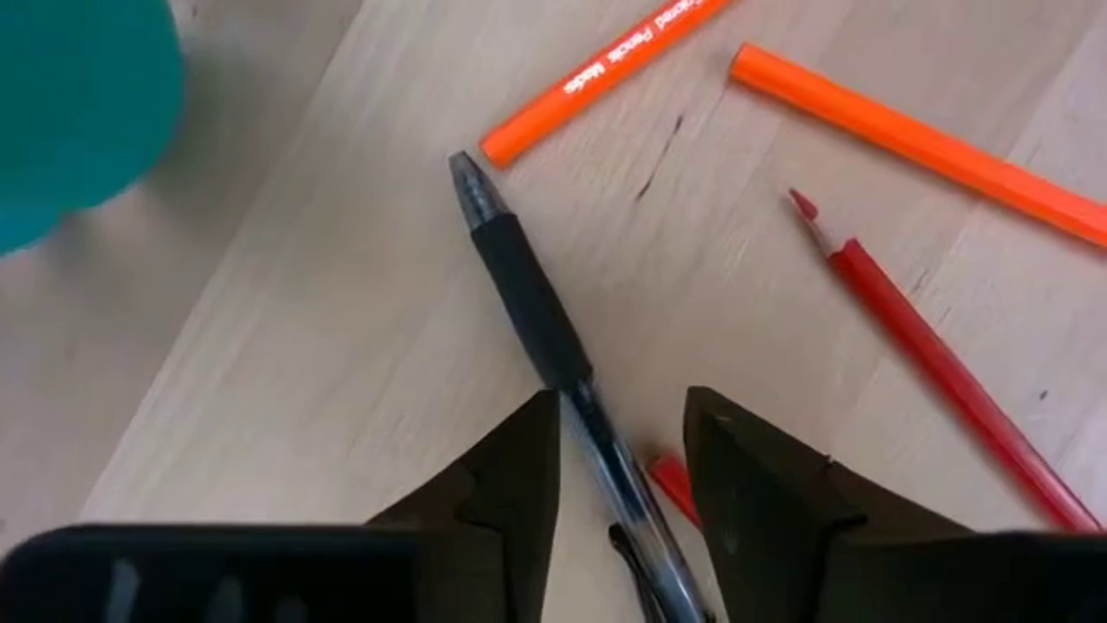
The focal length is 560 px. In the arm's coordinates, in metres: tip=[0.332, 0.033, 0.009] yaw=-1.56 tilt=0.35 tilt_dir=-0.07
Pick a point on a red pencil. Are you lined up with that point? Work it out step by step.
Red pencil: pixel (986, 421)
Spot straight below the gripper: (604, 406)
Gap right in the image: about 0.085 m
Gap up in the image: about -0.004 m
Image right, in the arm's axes = (cos(yaw), sin(yaw)) = (cos(-1.56), sin(-1.56)) = (0.011, -1.000)
Image up, in the arm's axes = (-sin(yaw), cos(yaw)) = (1.000, 0.011)
Move = gap right * image right + gap up * image up = 0.085 * (0.011, -1.000) + (-0.004) * (1.000, 0.011) = (-0.003, -0.085) m
Goal = tip + move = (0.332, 0.033) + (-0.003, -0.085) = (0.329, -0.052) m
Distance to move = sqrt((-0.003)^2 + (-0.085)^2) = 0.085 m
Lined up (within 0.02 m)? 0.085 >= 0.02, so no
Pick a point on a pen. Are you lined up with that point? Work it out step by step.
Pen: pixel (540, 319)
Spot straight below the gripper: (604, 406)
Gap right in the image: about -0.013 m
Gap up in the image: about 0.018 m
Image right, in the arm's axes = (cos(yaw), sin(yaw)) = (cos(-1.56), sin(-1.56)) = (0.011, -1.000)
Image up, in the arm's axes = (-sin(yaw), cos(yaw)) = (1.000, 0.011)
Move = gap right * image right + gap up * image up = -0.013 * (0.011, -1.000) + 0.018 * (1.000, 0.011) = (0.018, 0.013) m
Goal = tip + move = (0.332, 0.033) + (0.018, 0.013) = (0.350, 0.046) m
Distance to move = sqrt(0.018^2 + 0.013^2) = 0.022 m
Lined up (within 0.02 m)? 0.022 >= 0.02, so no
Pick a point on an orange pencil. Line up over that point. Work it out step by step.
Orange pencil: pixel (571, 97)
Spot straight below the gripper: (604, 406)
Gap right in the image: about -0.006 m
Gap up in the image: about 0.065 m
Image right, in the arm's axes = (cos(yaw), sin(yaw)) = (cos(-1.56), sin(-1.56)) = (0.011, -1.000)
Image up, in the arm's axes = (-sin(yaw), cos(yaw)) = (1.000, 0.011)
Move = gap right * image right + gap up * image up = -0.006 * (0.011, -1.000) + 0.065 * (1.000, 0.011) = (0.065, 0.007) m
Goal = tip + move = (0.332, 0.033) + (0.065, 0.007) = (0.397, 0.040) m
Distance to move = sqrt(0.065^2 + 0.007^2) = 0.065 m
Lined up before the move (within 0.02 m)? 0.065 >= 0.02, so no
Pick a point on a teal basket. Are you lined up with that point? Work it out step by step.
Teal basket: pixel (90, 51)
Spot straight below the gripper: (604, 406)
Gap right in the image: about -0.083 m
Gap up in the image: about 0.061 m
Image right, in the arm's axes = (cos(yaw), sin(yaw)) = (cos(-1.56), sin(-1.56)) = (0.011, -1.000)
Image up, in the arm's axes = (-sin(yaw), cos(yaw)) = (1.000, 0.011)
Move = gap right * image right + gap up * image up = -0.083 * (0.011, -1.000) + 0.061 * (1.000, 0.011) = (0.060, 0.084) m
Goal = tip + move = (0.332, 0.033) + (0.060, 0.084) = (0.392, 0.117) m
Distance to move = sqrt(0.060^2 + 0.084^2) = 0.103 m
Lined up (within 0.02 m)? 0.103 >= 0.02, so no
